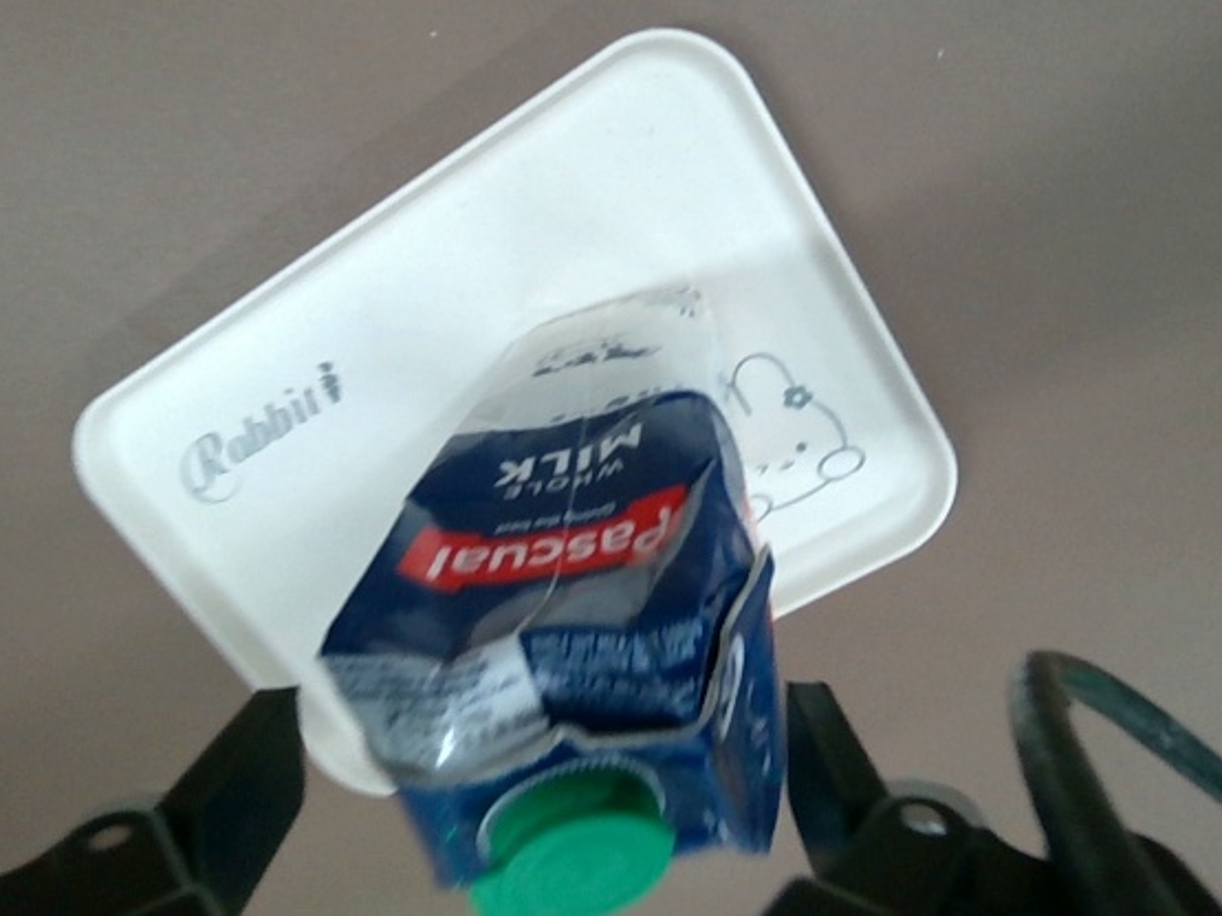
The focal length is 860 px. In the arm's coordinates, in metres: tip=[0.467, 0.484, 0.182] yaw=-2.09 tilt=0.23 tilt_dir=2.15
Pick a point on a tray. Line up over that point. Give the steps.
Tray: pixel (461, 276)
Where the gripper would land: (543, 701)
Error right in the picture ≈ -0.055 m
Error up in the picture ≈ 0.050 m
Picture right, in the arm's axes = (cos(yaw), sin(yaw)) = (cos(-2.09), sin(-2.09)) = (-0.496, -0.868)
Picture up, in the arm's axes = (-sin(yaw), cos(yaw)) = (0.868, -0.496)
Move = error right * picture right + error up * picture up = -0.055 * (-0.496, -0.868) + 0.050 * (0.868, -0.496) = (0.071, 0.023) m
Target = tip + move = (0.467, 0.484) + (0.071, 0.023) = (0.538, 0.507) m
Distance to move = sqrt(0.071^2 + 0.023^2) = 0.075 m
Already lined up (within 0.02 m)? 0.075 >= 0.02, so no
